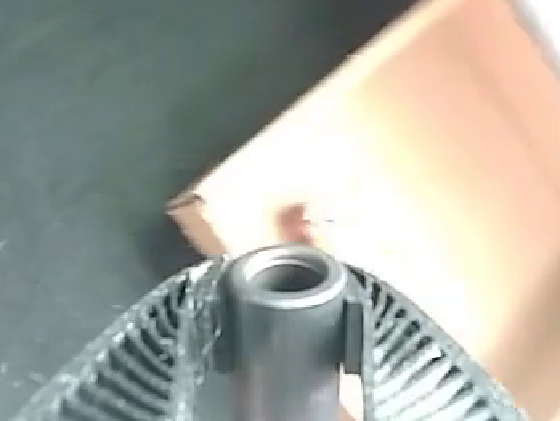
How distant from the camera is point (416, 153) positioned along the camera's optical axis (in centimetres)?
31.6

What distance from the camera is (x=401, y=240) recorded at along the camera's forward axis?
309 mm

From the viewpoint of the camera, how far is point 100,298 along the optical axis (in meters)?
0.266

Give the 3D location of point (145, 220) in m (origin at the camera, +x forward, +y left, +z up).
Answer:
(0.275, 0.050, -0.004)

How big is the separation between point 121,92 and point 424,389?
20.5 centimetres

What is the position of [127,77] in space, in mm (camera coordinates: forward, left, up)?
(277, 58, 51)

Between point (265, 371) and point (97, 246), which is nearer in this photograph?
point (265, 371)

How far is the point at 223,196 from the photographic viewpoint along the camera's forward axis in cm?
26.1

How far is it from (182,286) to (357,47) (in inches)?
8.75

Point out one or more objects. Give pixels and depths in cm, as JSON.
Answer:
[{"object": "box", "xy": [486, 209], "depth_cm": 32.9}]

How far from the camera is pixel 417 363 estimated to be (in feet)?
0.344

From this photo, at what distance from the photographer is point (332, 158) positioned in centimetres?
30.0

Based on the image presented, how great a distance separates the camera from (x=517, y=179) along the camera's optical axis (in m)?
0.340

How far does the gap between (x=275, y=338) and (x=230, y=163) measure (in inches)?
5.57

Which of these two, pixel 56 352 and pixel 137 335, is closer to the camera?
pixel 137 335

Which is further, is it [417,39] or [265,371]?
[417,39]

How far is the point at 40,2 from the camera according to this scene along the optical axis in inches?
10.46

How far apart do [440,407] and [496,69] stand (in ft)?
0.878
